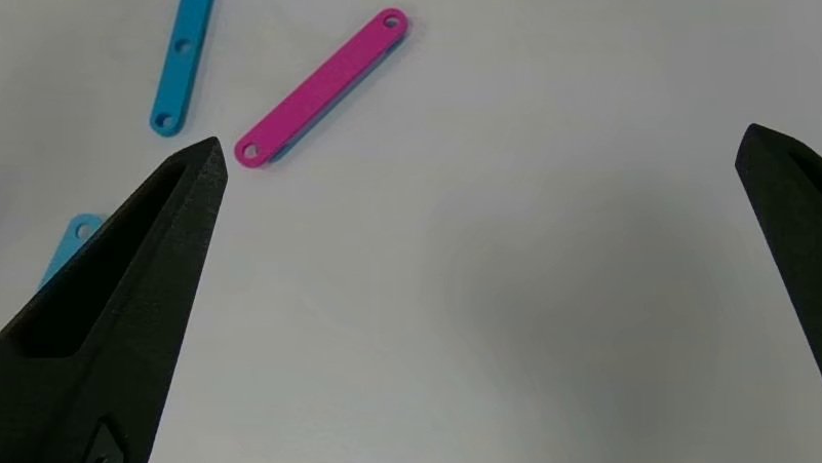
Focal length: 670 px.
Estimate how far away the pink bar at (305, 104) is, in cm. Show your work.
True span ≈ 12.9 cm
Edges: (241, 163), (404, 14)
Apparent span = √((404 − 241)² + (163 − 14)²) = 221 px
Distance from the camera = focal length × true span / apparent span = 670 × 12.9 / 221 = 39.1 cm
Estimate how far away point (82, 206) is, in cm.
38.1
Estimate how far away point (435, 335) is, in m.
0.343
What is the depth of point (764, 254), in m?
0.348
